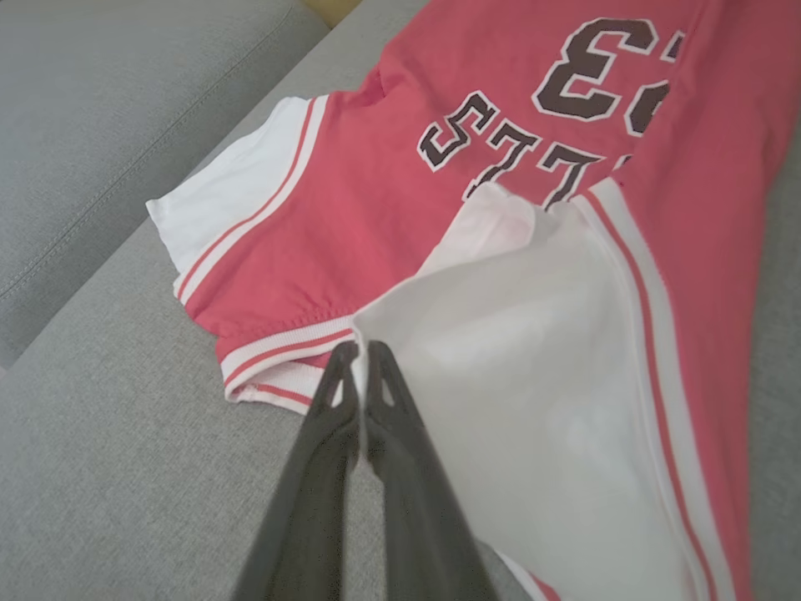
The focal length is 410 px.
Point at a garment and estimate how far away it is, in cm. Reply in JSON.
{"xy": [455, 172], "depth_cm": 19.4}
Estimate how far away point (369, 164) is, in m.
0.219
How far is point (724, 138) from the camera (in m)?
0.161
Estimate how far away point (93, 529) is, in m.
0.180
